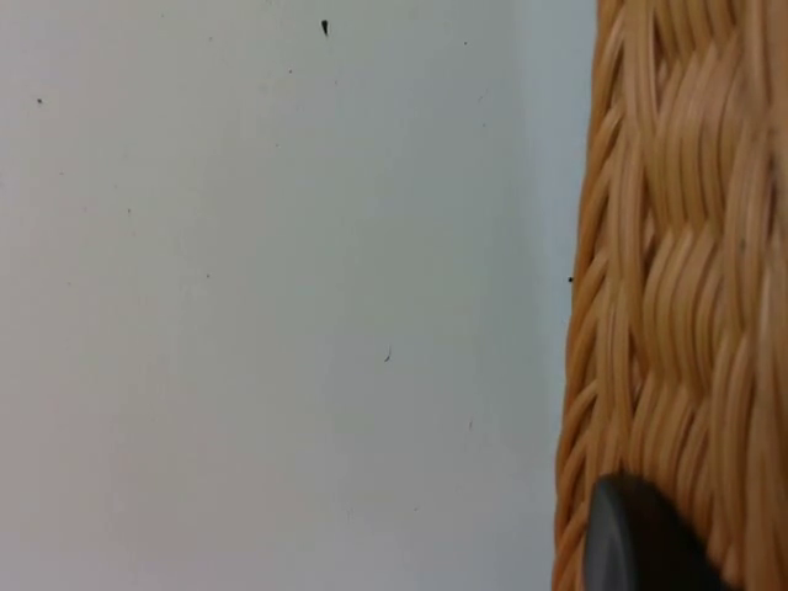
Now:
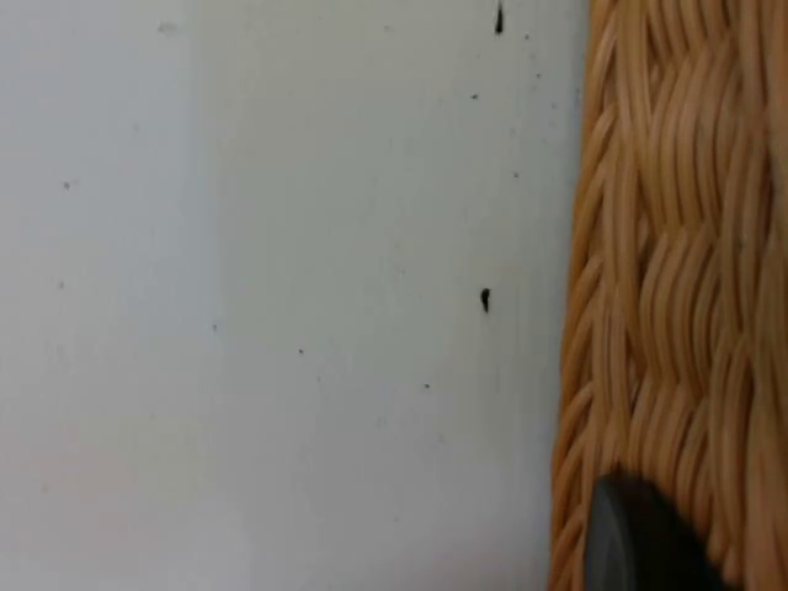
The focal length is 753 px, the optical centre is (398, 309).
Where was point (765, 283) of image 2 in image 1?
moved
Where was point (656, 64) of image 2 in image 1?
moved
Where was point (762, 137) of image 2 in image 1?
moved
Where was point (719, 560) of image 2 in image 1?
on the gripper
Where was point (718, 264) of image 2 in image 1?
moved
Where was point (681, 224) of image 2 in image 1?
moved
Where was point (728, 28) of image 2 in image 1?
moved
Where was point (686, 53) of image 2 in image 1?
moved
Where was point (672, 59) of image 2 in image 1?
moved
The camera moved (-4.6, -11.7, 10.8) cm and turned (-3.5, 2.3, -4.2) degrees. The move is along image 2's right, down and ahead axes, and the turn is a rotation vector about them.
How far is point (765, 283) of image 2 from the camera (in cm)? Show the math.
Same point in image 1: it moved, so can't triangulate
Depth ~ 9.1 cm
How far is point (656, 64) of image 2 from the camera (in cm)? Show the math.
Same point in image 1: it moved, so can't triangulate
Depth ~ 11.5 cm
